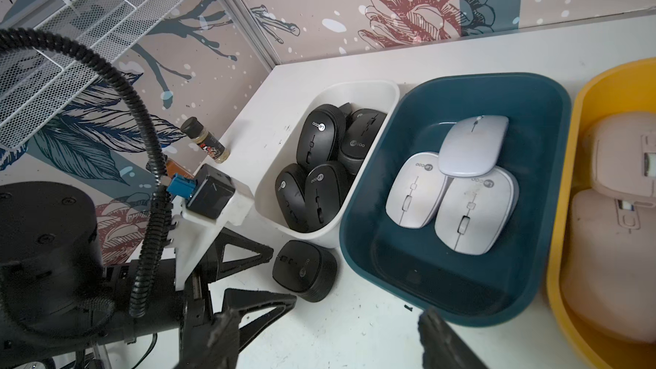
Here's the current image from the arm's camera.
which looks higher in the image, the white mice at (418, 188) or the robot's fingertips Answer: The white mice at (418, 188).
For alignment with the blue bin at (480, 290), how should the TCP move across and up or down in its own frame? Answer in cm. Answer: Right by 13.7 centimeters, down by 9.8 centimeters.
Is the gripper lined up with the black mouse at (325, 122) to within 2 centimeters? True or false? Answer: True.
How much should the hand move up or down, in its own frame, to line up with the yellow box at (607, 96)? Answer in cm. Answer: Up by 5.1 centimeters.
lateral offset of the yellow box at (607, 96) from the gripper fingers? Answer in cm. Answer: Right by 25.1 centimeters.
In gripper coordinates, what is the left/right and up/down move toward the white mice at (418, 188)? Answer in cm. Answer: Right by 9.9 centimeters, down by 4.6 centimeters.
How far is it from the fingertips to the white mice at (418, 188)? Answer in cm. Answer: 21.6 centimeters.
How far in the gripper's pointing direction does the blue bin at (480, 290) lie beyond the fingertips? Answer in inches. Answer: 4.0 inches.
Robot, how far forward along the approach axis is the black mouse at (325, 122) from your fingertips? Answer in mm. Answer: 275 millimeters.
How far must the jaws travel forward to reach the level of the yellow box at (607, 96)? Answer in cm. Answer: 17.2 centimeters.
